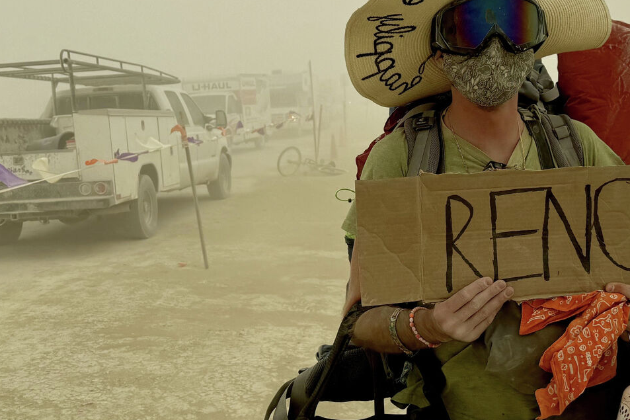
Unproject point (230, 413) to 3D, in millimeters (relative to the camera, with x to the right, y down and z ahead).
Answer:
(-504, 1210, 4251)

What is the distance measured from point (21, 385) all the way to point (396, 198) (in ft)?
13.5

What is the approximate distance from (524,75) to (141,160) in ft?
27.1

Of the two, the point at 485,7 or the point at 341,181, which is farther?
the point at 341,181

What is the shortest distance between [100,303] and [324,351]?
5.12 metres

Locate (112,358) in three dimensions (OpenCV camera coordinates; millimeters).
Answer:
(-1486, 1084, 5229)

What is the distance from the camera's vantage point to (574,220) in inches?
56.5

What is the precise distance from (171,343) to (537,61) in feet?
14.1

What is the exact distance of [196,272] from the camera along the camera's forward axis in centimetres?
772

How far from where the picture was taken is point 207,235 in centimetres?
994

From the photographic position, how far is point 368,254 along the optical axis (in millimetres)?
1414

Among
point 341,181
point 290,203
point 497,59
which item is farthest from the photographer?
point 341,181

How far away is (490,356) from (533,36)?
0.75 metres

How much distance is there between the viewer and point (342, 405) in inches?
175

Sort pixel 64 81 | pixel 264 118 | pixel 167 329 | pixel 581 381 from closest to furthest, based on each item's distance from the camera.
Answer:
pixel 581 381 < pixel 167 329 < pixel 64 81 < pixel 264 118

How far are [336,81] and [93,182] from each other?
5094cm

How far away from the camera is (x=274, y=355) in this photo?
203 inches

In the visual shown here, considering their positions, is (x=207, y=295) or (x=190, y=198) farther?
(x=190, y=198)

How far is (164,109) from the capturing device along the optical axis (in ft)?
35.5

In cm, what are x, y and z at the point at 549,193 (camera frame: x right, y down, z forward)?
(48, -4, 143)

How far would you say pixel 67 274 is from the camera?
25.6 feet

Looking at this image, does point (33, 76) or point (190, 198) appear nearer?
point (33, 76)

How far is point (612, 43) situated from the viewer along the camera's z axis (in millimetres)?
1870
